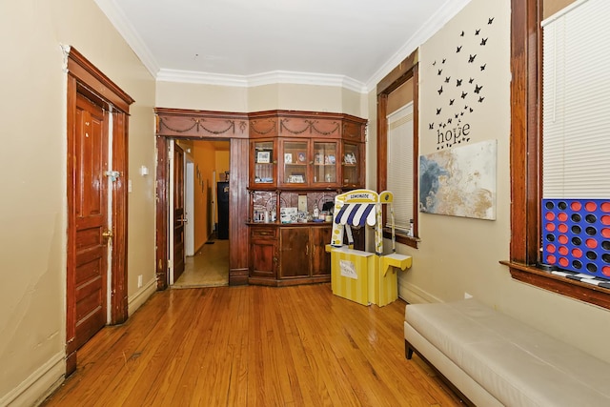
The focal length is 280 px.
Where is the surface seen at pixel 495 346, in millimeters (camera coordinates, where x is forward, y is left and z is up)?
(1595, -1084, -815)

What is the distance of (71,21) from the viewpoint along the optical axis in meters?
2.08

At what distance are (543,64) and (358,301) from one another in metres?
2.80

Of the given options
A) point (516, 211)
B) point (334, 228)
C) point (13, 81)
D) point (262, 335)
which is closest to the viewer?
point (13, 81)

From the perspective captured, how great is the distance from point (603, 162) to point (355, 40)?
8.71 ft

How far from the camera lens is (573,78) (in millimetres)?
1750

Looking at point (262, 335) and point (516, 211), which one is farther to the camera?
point (262, 335)

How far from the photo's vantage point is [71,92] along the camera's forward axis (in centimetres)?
208

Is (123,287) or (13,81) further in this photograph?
(123,287)

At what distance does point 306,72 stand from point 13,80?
10.9ft

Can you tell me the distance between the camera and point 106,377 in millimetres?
2049

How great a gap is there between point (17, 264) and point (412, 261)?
3.43 m

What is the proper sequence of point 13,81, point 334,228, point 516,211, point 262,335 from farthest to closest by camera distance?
point 334,228 > point 262,335 > point 516,211 > point 13,81

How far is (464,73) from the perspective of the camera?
8.34 feet

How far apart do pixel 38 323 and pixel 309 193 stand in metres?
3.34

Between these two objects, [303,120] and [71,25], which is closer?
[71,25]

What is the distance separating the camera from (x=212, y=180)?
8727 millimetres

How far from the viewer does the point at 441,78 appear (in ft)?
9.31

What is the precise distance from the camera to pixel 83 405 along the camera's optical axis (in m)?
1.77

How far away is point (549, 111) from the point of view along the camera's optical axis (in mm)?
1877

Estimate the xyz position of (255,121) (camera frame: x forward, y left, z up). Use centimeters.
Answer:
(425, 75, 125)

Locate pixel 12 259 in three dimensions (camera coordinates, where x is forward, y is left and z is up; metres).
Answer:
(1.60, 1.67, -0.32)

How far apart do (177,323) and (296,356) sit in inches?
55.6
